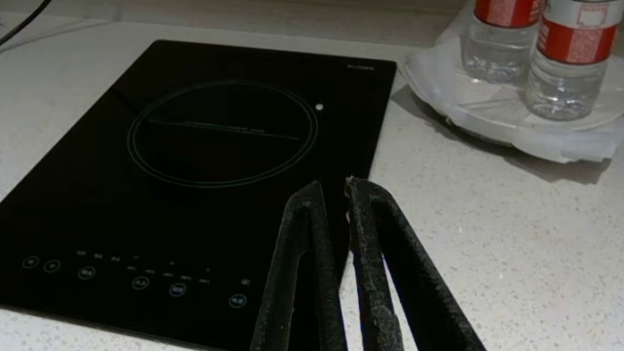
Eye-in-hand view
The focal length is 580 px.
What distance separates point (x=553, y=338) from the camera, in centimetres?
38.7 centimetres
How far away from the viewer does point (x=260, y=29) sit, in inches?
29.5 inches
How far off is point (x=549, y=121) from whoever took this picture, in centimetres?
54.5 centimetres
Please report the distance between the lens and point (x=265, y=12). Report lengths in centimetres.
74.8 centimetres
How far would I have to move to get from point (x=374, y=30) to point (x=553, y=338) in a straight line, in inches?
17.7 inches
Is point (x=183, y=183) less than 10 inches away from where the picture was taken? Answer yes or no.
no
